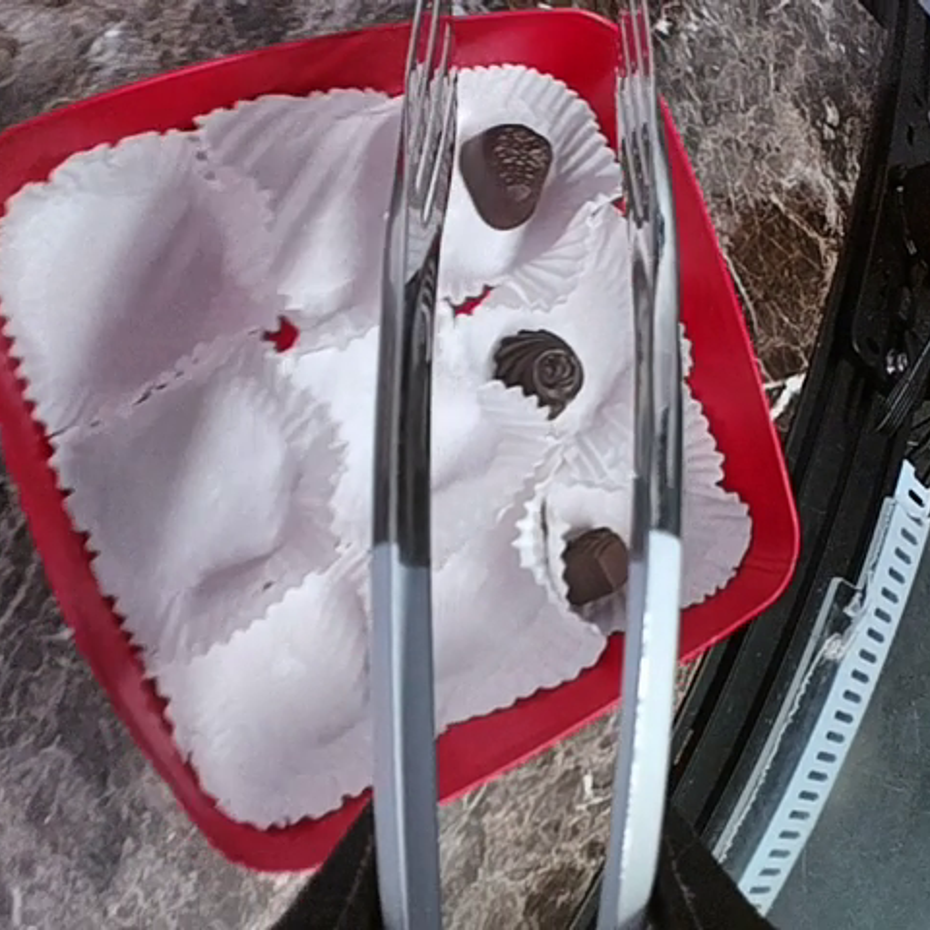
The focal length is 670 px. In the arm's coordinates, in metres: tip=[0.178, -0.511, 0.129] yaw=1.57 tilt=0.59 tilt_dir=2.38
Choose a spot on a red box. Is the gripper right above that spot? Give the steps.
Red box: at (570, 47)
Spot straight below the gripper: (366, 655)
Offset right in the image ≈ 0.051 m
Offset up in the image ≈ 0.178 m
Image right, in the arm's axes = (cos(yaw), sin(yaw)) = (cos(1.57), sin(1.57)) = (0.001, 1.000)
Image up, in the arm's axes = (-sin(yaw), cos(yaw)) = (-1.000, 0.001)
Move = offset right × image right + offset up × image up = 0.051 × (0.001, 1.000) + 0.178 × (-1.000, 0.001) = (-0.178, 0.051) m
Goal = tip + move = (0.178, -0.511) + (-0.178, 0.051) = (0.000, -0.460) m
Distance to move = √((-0.178)² + 0.051²) = 0.185 m
Lined up (within 0.02 m)? 0.185 ≥ 0.02, so no
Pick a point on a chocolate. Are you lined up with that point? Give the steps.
Chocolate: at (506, 159)
Spot straight below the gripper: (366, 655)
Offset right in the image ≈ 0.043 m
Offset up in the image ≈ 0.150 m
Image right, in the arm's axes = (cos(yaw), sin(yaw)) = (cos(1.57), sin(1.57)) = (0.001, 1.000)
Image up, in the arm's axes = (-sin(yaw), cos(yaw)) = (-1.000, 0.001)
Move = offset right × image right + offset up × image up = 0.043 × (0.001, 1.000) + 0.150 × (-1.000, 0.001) = (-0.150, 0.043) m
Goal = tip + move = (0.178, -0.511) + (-0.150, 0.043) = (0.028, -0.468) m
Distance to move = √((-0.150)² + 0.043²) = 0.156 m
Lined up (within 0.02 m)? 0.156 ≥ 0.02, so no
